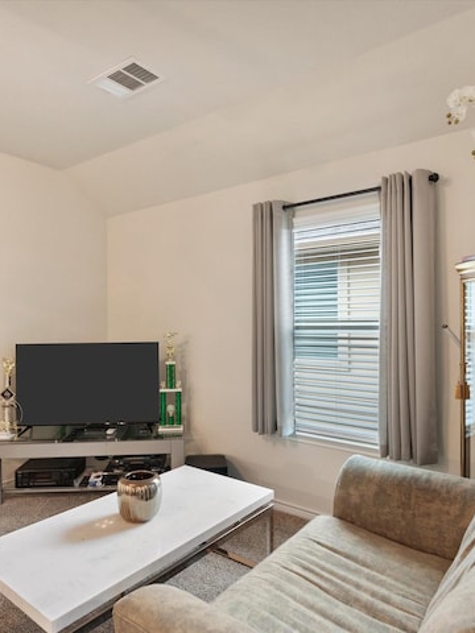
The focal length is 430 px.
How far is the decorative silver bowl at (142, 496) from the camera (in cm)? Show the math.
Opposite edges: (139, 470), (139, 523)
Actual size: about 21.4 cm
Size in the image = 523 - 470 = 53 px
Depth = focal length * actual size / size in the image = 430 * 21.4 / 53 = 173.6 cm
